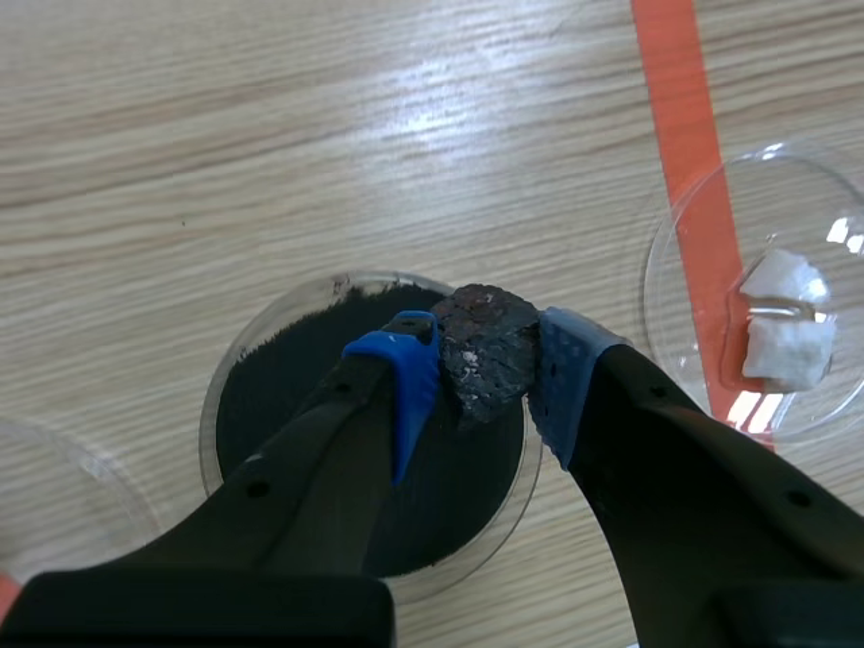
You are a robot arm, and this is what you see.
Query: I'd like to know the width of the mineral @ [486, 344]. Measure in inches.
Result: 1.0 in
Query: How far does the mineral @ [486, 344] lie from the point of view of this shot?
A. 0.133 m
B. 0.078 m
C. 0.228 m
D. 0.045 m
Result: A
